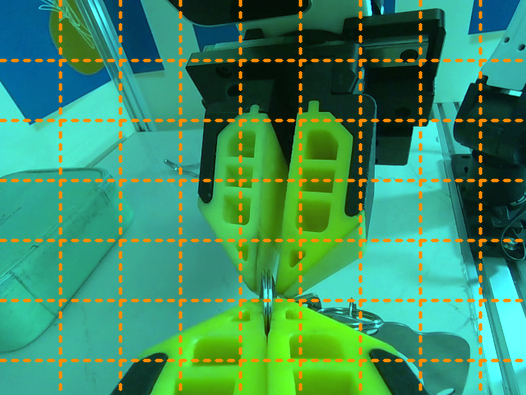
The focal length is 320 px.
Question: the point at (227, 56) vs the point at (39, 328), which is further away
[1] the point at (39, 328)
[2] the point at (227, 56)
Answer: 1

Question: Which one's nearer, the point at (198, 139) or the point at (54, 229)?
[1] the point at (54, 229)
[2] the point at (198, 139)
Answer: 1

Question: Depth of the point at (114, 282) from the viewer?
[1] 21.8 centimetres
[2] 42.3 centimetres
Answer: 2

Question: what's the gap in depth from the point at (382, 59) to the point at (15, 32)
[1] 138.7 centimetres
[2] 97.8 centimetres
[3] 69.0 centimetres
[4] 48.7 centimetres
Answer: 4

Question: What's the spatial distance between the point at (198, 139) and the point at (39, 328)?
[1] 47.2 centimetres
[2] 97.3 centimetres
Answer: 1

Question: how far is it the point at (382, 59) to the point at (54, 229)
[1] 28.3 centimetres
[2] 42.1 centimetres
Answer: 2

